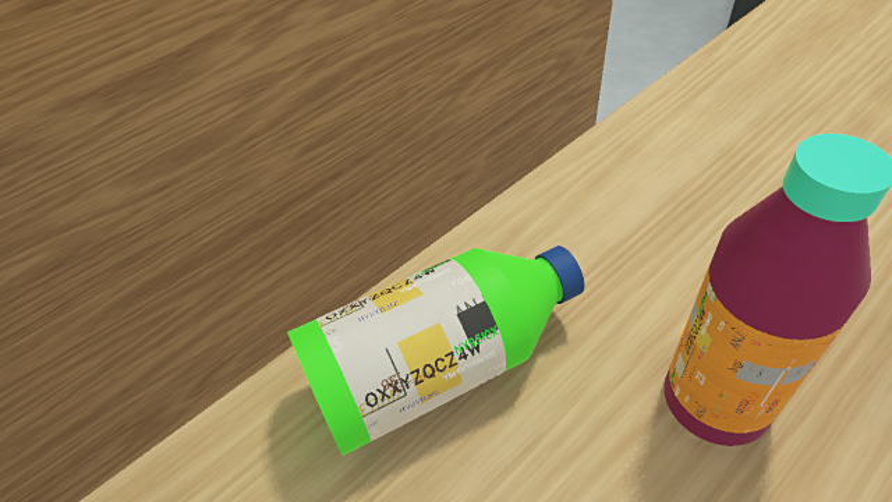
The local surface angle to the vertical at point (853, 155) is 90°.
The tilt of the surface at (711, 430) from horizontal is 89°.
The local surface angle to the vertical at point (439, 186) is 0°.
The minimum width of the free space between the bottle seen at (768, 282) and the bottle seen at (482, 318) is 2.2 inches.
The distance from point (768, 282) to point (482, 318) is 4.9 inches.
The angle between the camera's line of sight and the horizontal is 48°.
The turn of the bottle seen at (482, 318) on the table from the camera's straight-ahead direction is 66°.
